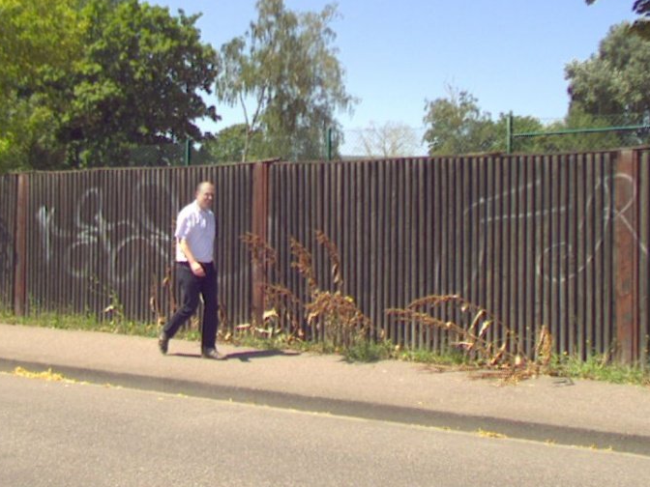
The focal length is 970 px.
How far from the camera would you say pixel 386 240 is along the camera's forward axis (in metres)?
10.6

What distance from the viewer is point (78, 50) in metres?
19.8

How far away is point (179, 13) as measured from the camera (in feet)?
217

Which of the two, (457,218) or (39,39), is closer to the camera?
(457,218)

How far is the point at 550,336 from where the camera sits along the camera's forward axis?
875 cm

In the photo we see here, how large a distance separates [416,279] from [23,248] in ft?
19.2

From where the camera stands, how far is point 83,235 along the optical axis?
12558 mm

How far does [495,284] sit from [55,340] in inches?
199

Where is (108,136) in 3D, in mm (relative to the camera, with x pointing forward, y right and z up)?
(61582, -14145, 6791)

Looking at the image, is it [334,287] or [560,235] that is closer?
[560,235]

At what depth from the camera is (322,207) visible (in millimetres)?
10874

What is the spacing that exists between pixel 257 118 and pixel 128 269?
6598 cm

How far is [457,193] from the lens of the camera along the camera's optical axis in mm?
10170

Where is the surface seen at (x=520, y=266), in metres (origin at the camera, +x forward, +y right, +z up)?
(9.88, 1.88, -0.20)

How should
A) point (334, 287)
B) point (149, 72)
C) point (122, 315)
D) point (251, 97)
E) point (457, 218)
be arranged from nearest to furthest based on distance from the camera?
point (457, 218) → point (334, 287) → point (122, 315) → point (149, 72) → point (251, 97)

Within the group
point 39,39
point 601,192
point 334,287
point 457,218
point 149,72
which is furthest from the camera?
point 149,72

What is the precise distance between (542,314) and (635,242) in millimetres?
1095

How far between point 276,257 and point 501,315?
2.52 m

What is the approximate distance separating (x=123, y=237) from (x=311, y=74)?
66.2 metres

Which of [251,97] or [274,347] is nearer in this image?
[274,347]

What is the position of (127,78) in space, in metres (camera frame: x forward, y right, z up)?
(66.37, -13.93, 11.25)

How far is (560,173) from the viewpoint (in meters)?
9.69

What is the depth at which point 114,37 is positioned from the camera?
62666mm
